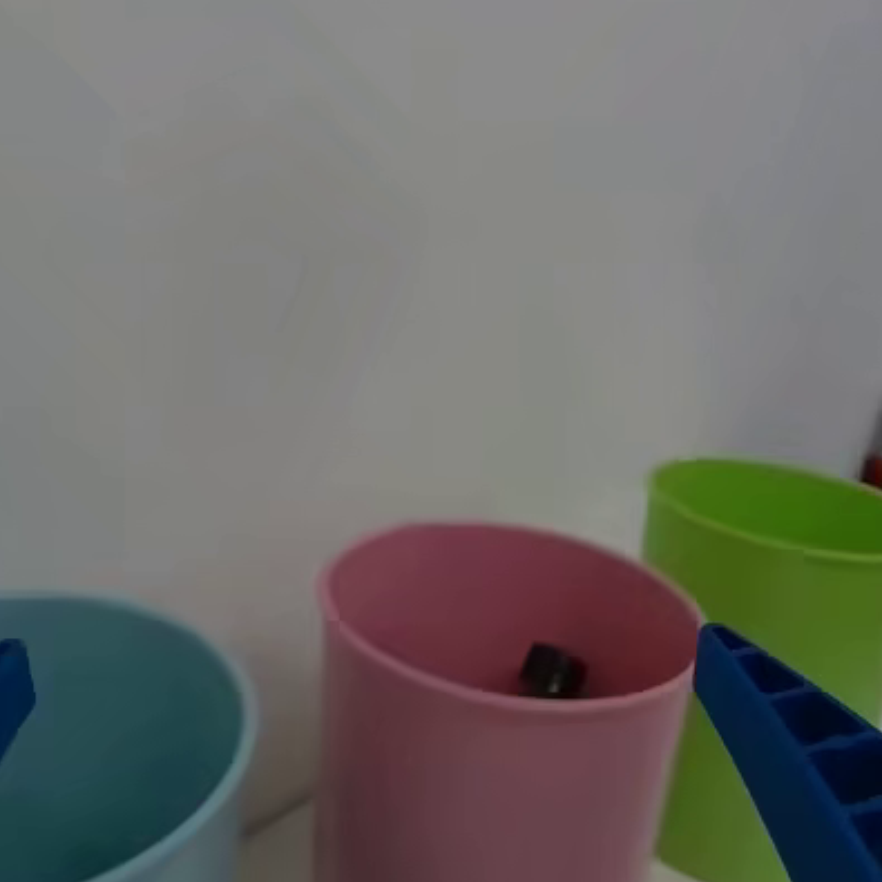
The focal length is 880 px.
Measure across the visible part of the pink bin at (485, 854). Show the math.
Real size: about 14.1 cm
Edges: (316, 817), (655, 830)
Size in the image = sqrt((655 - 316)^2 + (830 - 817)^2) = 339 px
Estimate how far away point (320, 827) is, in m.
0.379
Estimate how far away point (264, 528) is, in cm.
47.5
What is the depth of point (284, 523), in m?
0.485
